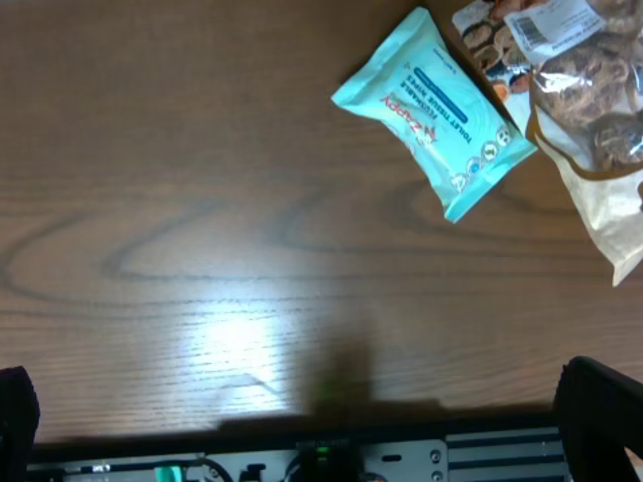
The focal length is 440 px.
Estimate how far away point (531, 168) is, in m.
0.328
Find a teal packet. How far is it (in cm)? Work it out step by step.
Pixel: (411, 89)
Endpoints: (375, 51), (500, 178)
Size in the image = sqrt((500 - 375)^2 + (178 - 51)^2) = 178 px
True size: about 12.4 cm
Distance from the camera = focal length * true size / size in the image = 440 * 12.4 / 178 = 30.7 cm
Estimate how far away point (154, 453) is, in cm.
37.1
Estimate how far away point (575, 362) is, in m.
0.085
